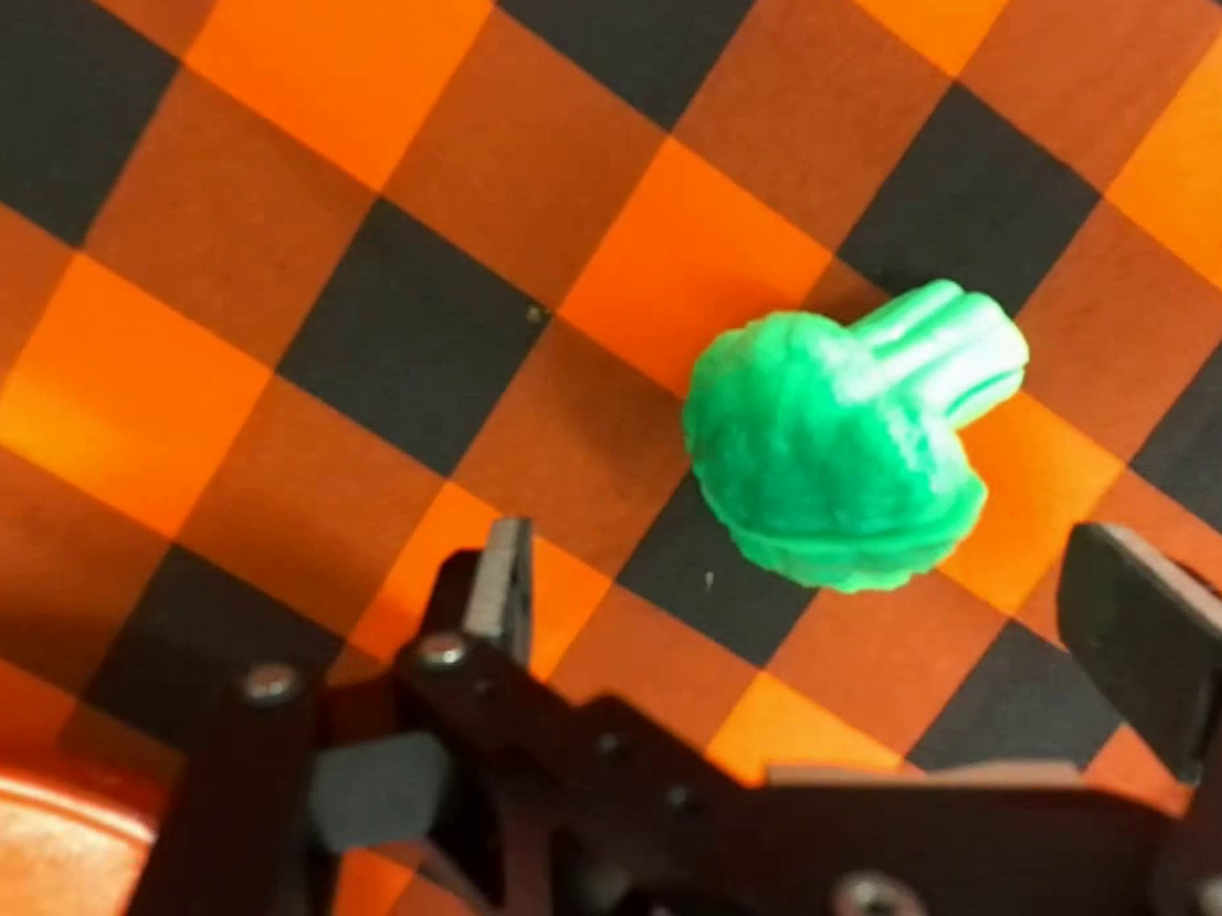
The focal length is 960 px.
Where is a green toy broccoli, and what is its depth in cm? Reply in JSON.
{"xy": [828, 408], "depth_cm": 16.7}
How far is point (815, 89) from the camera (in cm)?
18.6
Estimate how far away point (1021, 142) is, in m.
0.19
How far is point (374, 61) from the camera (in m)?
0.18
